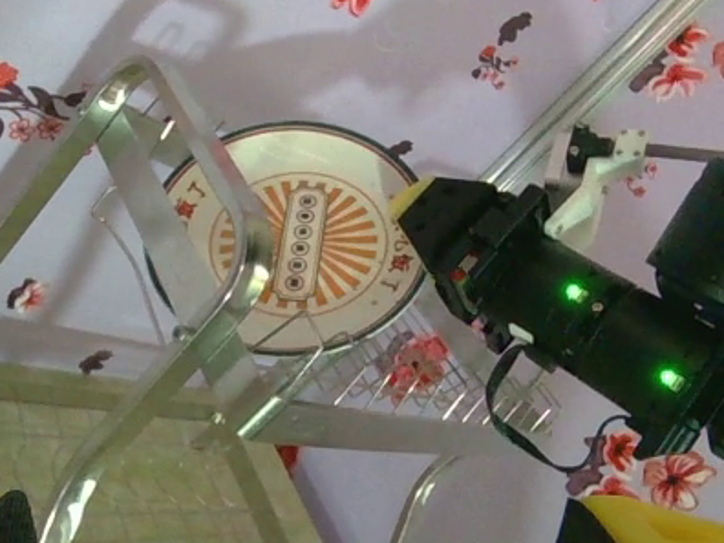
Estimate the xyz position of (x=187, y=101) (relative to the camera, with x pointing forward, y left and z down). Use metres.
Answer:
(0.393, 0.098, -0.095)

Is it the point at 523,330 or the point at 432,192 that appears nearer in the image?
the point at 523,330

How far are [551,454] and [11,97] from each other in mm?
663

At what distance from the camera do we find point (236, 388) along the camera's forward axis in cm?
34.6

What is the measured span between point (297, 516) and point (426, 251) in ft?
1.985

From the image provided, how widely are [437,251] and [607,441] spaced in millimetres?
493

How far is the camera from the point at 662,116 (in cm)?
84.4

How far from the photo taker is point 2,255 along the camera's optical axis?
0.487 metres

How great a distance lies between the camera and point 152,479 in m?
0.757

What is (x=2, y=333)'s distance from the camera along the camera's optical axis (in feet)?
2.262

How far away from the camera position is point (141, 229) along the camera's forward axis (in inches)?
16.14

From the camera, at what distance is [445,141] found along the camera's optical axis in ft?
2.748

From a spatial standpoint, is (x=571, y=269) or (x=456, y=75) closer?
(x=571, y=269)

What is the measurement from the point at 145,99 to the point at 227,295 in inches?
9.56

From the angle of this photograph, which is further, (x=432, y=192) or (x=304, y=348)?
(x=432, y=192)

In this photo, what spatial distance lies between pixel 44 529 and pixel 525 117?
706 mm

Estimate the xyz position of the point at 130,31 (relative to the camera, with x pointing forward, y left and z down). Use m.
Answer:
(0.539, 0.179, -0.186)

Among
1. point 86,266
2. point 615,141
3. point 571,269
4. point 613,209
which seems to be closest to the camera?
point 571,269

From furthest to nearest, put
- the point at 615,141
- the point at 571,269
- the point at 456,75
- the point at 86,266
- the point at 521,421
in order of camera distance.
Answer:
the point at 456,75 > the point at 86,266 > the point at 521,421 > the point at 615,141 > the point at 571,269

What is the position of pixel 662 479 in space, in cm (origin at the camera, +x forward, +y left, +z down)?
(77.0, -30.6, 21.3)

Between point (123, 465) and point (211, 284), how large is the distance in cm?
45.1

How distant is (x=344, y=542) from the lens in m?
0.951

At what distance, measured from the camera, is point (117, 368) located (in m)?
0.826
